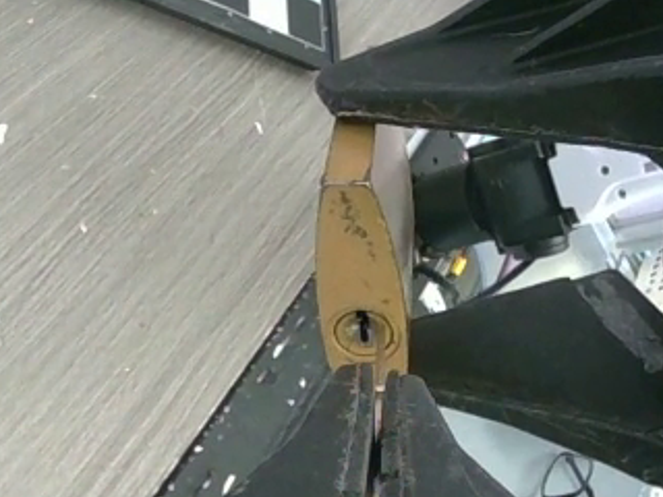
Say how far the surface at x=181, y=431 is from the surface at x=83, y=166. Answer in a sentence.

In the real scene, the surface at x=181, y=431 and the surface at x=83, y=166 are separated by 6.1 in, point to point.

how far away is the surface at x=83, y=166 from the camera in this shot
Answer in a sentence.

The z-distance from the camera to the surface at x=83, y=166 is 19.3 in.

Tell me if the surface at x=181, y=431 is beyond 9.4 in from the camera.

Yes

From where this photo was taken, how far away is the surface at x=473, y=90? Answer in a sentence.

The distance between the lens and the surface at x=473, y=90 is 6.5 in.

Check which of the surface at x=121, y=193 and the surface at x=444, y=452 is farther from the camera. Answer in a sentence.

Between the surface at x=121, y=193 and the surface at x=444, y=452, the greater distance from the camera belongs to the surface at x=121, y=193.

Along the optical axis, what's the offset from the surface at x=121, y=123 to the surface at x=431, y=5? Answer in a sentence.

The depth gap between the surface at x=121, y=123 and the farther surface at x=431, y=5 is 11.2 in.

